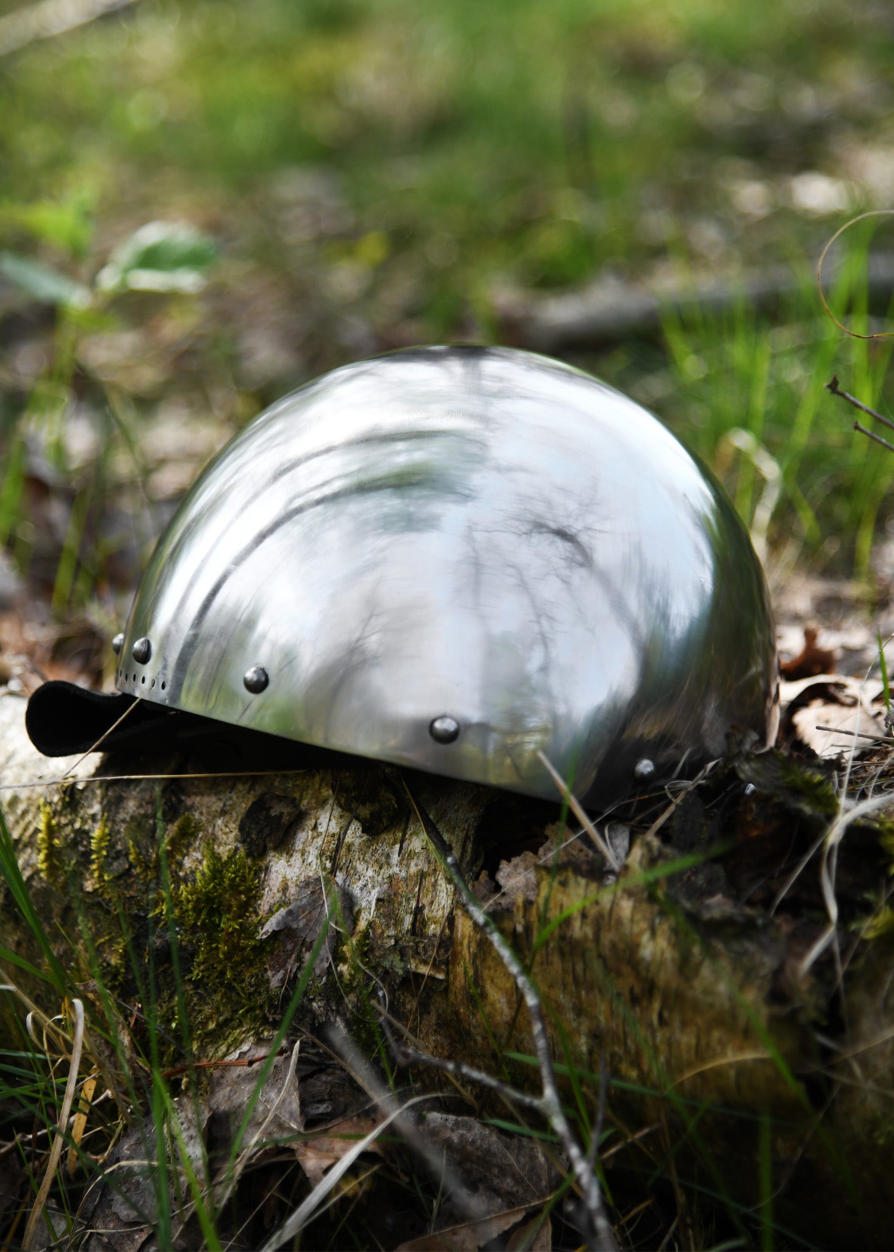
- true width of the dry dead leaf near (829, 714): 4.1 cm.
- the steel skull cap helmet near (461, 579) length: 20.6 cm.
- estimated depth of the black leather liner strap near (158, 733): 52.6 cm.
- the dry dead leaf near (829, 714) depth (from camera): 58.8 cm.
